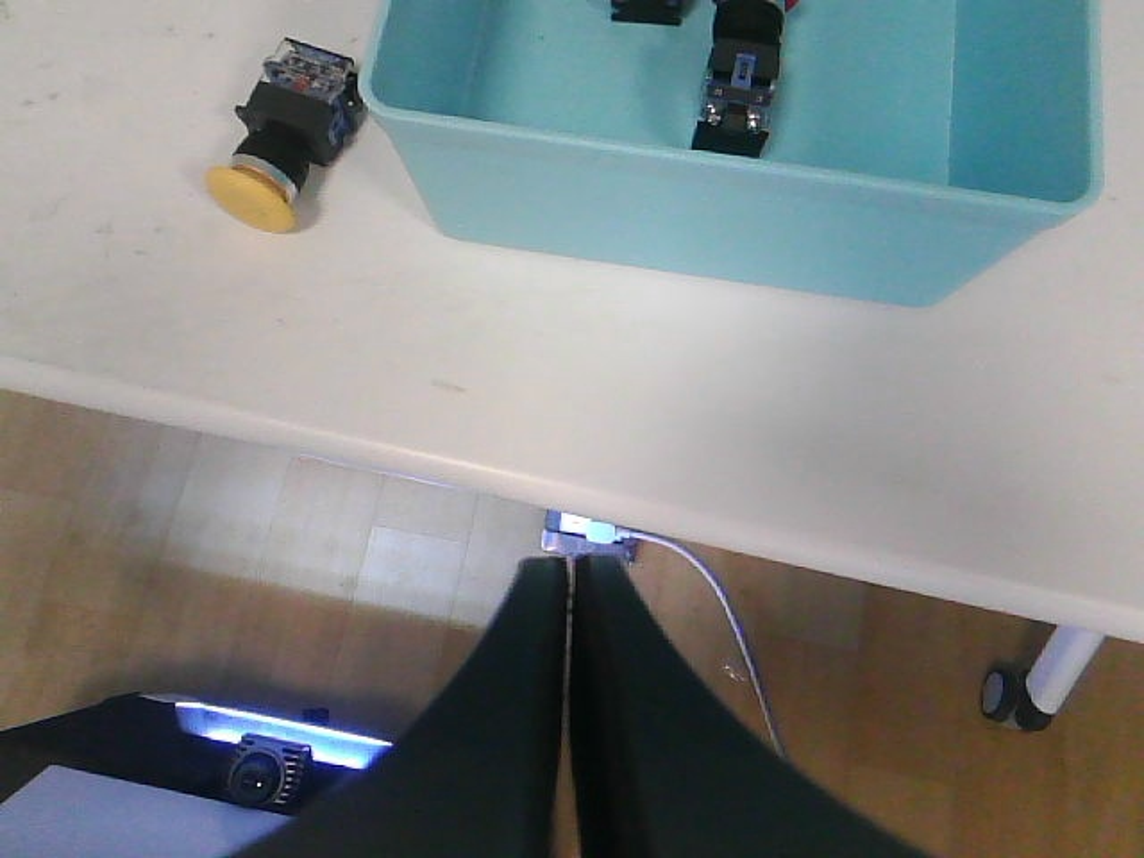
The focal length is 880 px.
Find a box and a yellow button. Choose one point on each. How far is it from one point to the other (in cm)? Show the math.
Box: pixel (935, 142), depth ≈ 39.2 cm
Yellow button: pixel (243, 192), depth ≈ 36.0 cm
Gap across the image ≈ 29.6 cm
Depth gap = 39.2 − 36.0 = 3.2 cm
Distance = √(gap across the image² + depth gap²) = √(29.6² + 3.2²) = 29.8 cm
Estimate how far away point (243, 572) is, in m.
1.142
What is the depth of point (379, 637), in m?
1.128
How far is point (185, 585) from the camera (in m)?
1.135
